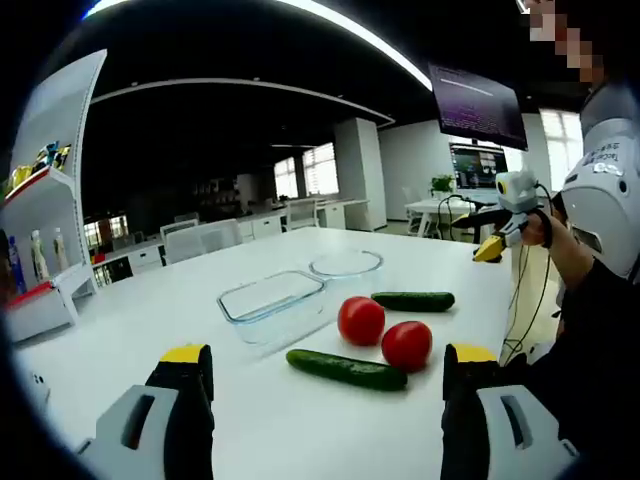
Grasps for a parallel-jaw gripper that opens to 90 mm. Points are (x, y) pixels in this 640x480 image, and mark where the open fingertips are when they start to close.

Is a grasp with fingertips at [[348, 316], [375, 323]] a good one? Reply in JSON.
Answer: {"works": false, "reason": "too_narrow"}

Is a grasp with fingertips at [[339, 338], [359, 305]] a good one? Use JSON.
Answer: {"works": true}

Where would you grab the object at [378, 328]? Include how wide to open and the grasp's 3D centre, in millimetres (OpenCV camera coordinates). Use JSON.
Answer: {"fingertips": [[336, 316], [387, 324]], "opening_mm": 81, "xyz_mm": [51, 116, 295]}

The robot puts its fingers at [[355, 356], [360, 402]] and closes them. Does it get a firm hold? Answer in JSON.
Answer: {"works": true}

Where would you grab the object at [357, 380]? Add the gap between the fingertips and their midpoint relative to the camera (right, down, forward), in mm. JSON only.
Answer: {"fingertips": [[368, 359], [370, 403]], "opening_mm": 74, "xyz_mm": [52, 165, 213]}

